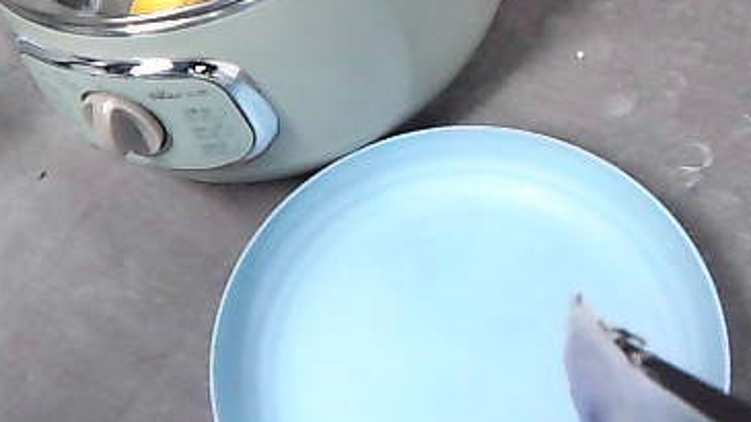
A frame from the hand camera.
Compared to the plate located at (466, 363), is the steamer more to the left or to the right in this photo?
Left.

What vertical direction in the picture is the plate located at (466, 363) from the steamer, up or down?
Down.

